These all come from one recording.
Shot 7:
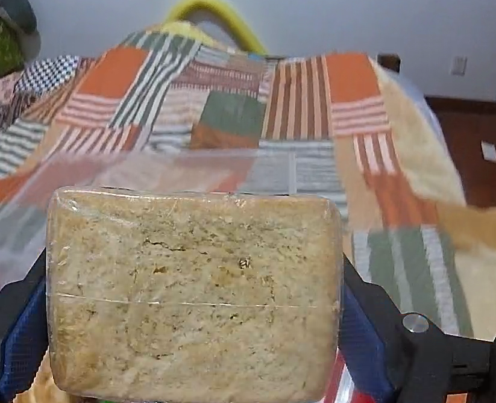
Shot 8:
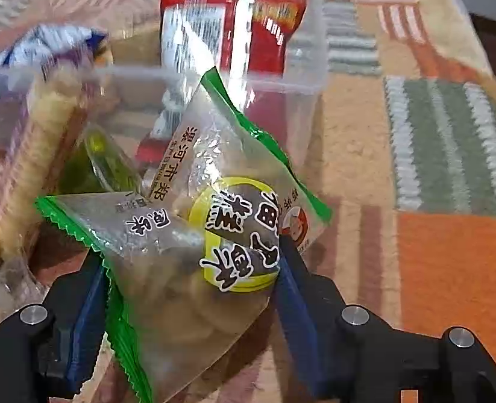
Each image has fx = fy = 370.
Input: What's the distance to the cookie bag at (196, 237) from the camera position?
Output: 11.2 cm
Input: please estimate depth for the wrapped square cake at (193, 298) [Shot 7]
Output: 8.5 cm
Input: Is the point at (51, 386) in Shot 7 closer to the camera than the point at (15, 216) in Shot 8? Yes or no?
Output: no
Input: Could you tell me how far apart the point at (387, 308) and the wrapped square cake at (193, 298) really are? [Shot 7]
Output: 4.8 cm
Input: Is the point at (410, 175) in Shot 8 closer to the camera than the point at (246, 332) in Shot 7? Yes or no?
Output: no
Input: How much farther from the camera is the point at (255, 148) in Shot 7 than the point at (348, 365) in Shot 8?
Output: 53.3 cm
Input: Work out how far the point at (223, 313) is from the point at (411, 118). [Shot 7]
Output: 61.2 cm
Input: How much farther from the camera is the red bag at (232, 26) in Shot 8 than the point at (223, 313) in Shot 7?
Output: 11.4 cm
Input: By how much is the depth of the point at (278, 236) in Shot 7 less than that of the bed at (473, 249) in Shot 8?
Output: 8.7 cm
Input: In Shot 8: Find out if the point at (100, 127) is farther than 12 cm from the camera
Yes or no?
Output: yes
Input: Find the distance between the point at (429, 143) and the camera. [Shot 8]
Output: 22.7 cm
